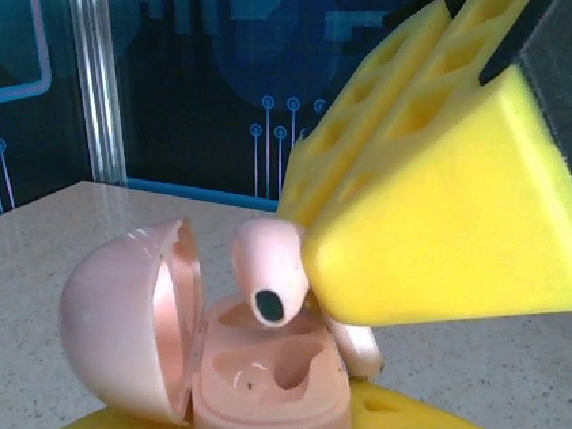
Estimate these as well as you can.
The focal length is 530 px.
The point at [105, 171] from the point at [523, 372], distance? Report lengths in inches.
approx. 25.6 in
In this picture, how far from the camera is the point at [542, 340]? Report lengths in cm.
approx. 42.8 cm
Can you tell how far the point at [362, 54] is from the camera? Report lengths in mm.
approx. 628 mm
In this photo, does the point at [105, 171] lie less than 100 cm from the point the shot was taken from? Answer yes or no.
yes
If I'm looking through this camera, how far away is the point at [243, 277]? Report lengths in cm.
approx. 7.3 cm
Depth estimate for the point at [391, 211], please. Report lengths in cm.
approx. 7.1 cm
